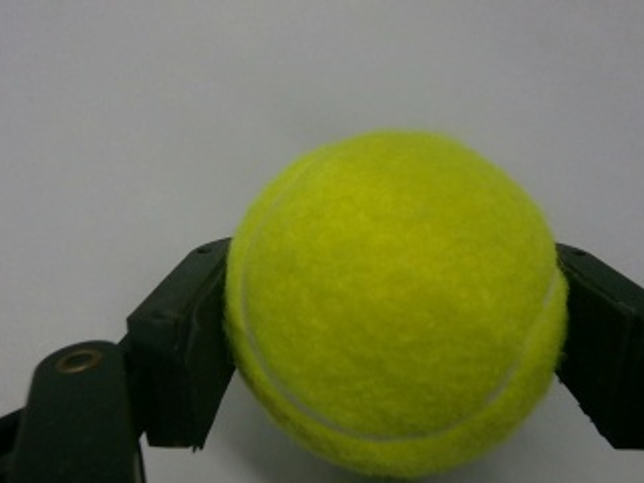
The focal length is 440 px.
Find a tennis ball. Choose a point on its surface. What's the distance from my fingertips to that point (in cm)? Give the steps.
Where the fingertips would meet: at (383, 266), depth ~ 11.2 cm
Tennis ball: at (395, 284), depth ~ 6.5 cm
Ahead = object depth - fingertip depth = 6.5 - 11.2 = -4.7 cm
Right of the fingertips ~ -0.2 cm
Down from the fingertips ~ 0.0 cm
Total distance = sqrt(ahead**2 + right**2 + down**2) = sqrt((-4.7)**2 + (-0.2)**2 + 0.0**2) = 4.7 cm
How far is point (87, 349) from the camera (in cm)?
6.5
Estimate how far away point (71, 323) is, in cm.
12.2
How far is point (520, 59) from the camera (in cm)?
16.5
